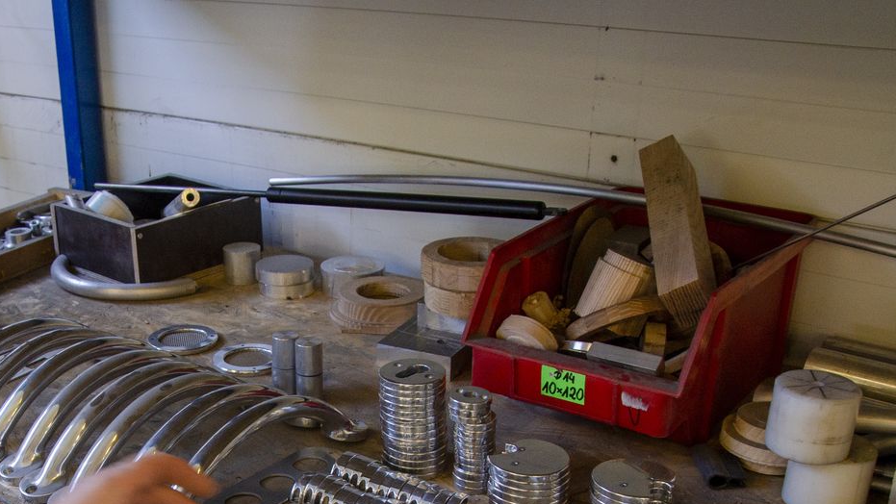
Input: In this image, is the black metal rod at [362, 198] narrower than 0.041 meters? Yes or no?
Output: Yes.
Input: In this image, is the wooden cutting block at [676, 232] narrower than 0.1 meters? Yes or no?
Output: Yes.
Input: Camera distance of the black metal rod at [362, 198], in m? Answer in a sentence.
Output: The black metal rod at [362, 198] sits 1.81 meters from the camera.
